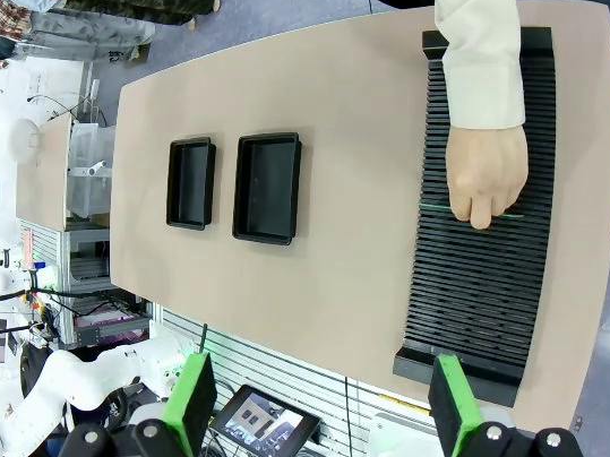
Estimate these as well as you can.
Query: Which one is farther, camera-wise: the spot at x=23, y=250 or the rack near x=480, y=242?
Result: spot at x=23, y=250
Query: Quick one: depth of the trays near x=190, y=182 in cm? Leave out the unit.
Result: 87.4
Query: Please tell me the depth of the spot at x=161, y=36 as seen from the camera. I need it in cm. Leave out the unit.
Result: 252.1
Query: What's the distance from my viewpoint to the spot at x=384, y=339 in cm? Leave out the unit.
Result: 59.8
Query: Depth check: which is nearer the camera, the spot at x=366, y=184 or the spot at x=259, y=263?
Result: spot at x=366, y=184
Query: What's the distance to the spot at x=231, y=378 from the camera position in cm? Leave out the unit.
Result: 102.2
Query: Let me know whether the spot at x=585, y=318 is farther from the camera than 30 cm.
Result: yes
